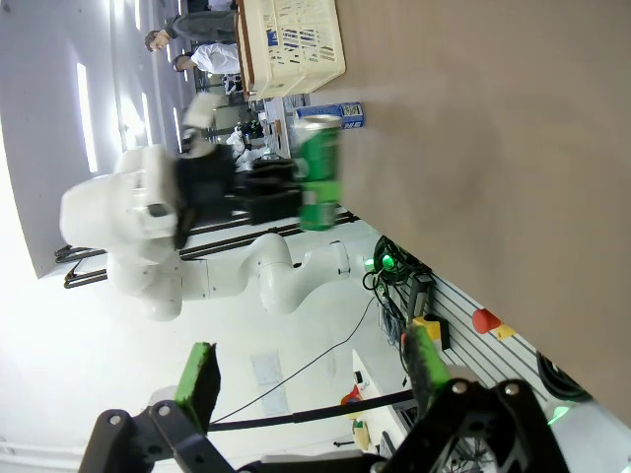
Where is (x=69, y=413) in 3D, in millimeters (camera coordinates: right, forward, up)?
(-1832, 1979, -1271)

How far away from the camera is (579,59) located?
0.630 feet

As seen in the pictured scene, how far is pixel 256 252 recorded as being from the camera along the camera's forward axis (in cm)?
101.7

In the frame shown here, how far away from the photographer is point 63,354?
6.079 ft

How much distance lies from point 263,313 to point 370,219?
4.908ft

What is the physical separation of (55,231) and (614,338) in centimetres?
280.1

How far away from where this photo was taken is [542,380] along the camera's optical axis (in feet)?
1.358

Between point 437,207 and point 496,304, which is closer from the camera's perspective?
point 496,304

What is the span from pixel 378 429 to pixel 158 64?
616.2 cm

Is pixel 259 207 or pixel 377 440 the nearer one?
pixel 259 207

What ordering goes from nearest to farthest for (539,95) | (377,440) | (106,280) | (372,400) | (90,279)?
(539,95), (372,400), (377,440), (90,279), (106,280)

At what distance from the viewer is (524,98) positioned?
0.267 m

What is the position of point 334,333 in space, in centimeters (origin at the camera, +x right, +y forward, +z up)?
(12.9, 229.6, -59.8)

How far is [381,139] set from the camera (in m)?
0.619

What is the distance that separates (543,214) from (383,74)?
38.0 centimetres

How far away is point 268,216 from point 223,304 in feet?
5.854

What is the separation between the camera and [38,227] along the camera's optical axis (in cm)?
184.5

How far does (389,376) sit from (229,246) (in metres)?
0.999

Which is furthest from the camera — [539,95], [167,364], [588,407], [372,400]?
[167,364]

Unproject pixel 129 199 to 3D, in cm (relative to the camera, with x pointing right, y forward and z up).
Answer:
(-21.0, 36.2, 4.9)

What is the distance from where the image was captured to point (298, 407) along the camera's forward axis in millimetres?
2468

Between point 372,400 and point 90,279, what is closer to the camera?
point 372,400

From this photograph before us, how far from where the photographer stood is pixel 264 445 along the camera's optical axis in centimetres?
247.7
